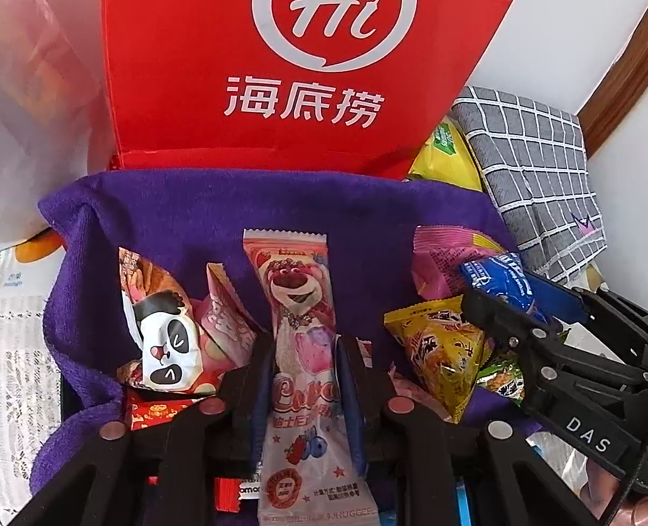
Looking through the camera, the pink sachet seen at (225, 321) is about 132mm away.
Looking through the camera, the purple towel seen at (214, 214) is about 208mm away.
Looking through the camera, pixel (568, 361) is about 101mm away.
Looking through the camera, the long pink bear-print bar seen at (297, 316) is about 115mm away.
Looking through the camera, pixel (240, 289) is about 197mm away.
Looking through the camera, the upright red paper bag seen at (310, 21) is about 130mm away.
